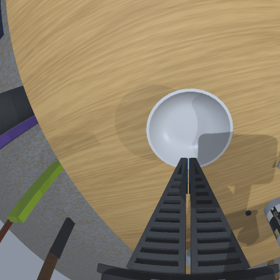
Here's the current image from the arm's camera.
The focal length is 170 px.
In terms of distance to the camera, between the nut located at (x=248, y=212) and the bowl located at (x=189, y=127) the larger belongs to the nut.
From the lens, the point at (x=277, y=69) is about 144 millimeters away.
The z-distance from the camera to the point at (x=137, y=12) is 156 millimeters.
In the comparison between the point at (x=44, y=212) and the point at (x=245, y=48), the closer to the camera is the point at (x=245, y=48).
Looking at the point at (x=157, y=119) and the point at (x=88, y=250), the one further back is the point at (x=88, y=250).
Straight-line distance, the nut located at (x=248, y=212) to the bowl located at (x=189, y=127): 194 millimeters.
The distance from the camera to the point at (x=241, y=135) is 190 millimeters.
